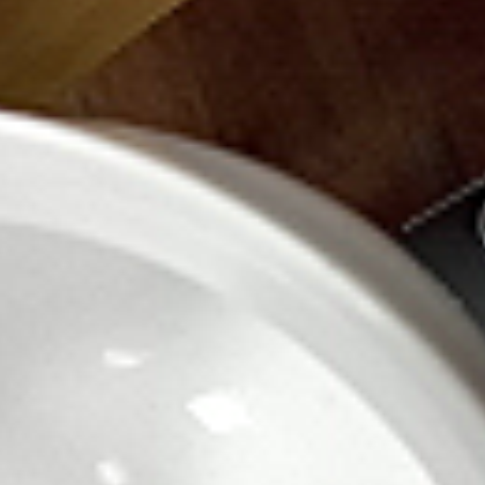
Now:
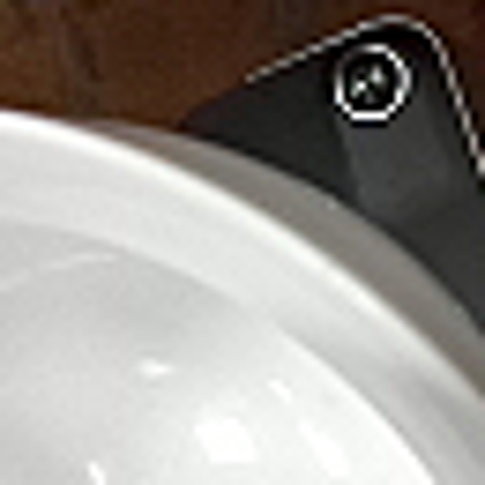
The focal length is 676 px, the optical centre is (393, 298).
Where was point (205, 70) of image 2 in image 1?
hidden
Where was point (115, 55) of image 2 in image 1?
hidden
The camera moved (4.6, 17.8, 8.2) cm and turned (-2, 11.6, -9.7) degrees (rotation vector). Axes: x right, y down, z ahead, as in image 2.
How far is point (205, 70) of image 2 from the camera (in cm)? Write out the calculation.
In image 1: hidden, so can't triangulate
Estimated depth: about 87.3 cm
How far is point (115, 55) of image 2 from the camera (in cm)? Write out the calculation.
In image 1: hidden, so can't triangulate
Estimated depth: about 91.2 cm
